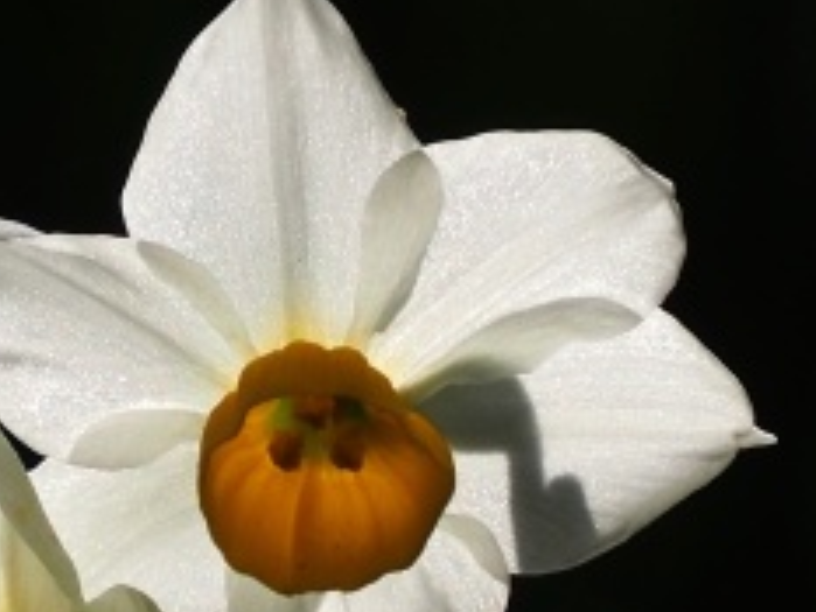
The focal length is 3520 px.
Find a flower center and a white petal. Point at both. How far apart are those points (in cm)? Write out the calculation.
Flower center: at (320, 473), depth ~ 16.6 cm
White petal: at (271, 159), depth ~ 17.0 cm
Gap in the image plane ~ 1.5 cm
Depth gap = 17.0 - 16.6 = 0.4 cm
Straight-line distance = sqrt(gap in the image plane**2 + depth gap**2) = sqrt(1.5**2 + 0.4**2) = 1.6 cm
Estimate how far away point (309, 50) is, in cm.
16.9
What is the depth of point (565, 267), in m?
0.17
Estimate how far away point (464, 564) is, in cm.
17.2
